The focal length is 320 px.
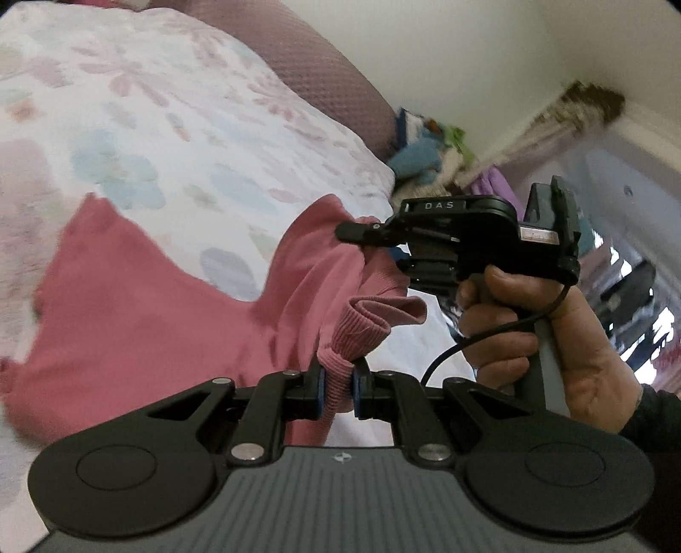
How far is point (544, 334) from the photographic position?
0.598ft

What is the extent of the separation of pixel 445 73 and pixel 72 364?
234.4 centimetres

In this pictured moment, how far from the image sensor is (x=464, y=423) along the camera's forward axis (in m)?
0.073

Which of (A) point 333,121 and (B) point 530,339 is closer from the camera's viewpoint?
(B) point 530,339

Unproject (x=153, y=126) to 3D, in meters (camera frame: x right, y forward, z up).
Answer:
(-0.347, 0.470, 0.294)

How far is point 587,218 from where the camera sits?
181.3 centimetres

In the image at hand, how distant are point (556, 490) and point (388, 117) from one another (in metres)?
2.064

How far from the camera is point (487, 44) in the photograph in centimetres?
155.9

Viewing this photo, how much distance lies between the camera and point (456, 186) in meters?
1.722

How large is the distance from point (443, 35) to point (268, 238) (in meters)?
2.040

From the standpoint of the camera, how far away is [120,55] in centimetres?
52.4

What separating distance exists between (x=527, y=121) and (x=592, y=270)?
120.9 centimetres

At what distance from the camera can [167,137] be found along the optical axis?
48.8cm

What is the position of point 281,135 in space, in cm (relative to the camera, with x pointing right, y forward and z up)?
(-22.4, 113.5, 57.6)

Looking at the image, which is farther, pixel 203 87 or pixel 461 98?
pixel 461 98

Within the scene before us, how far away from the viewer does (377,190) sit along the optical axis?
148.2cm

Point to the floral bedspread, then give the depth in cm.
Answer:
(170, 127), 51.7 cm

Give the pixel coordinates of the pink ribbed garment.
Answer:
[149, 306]
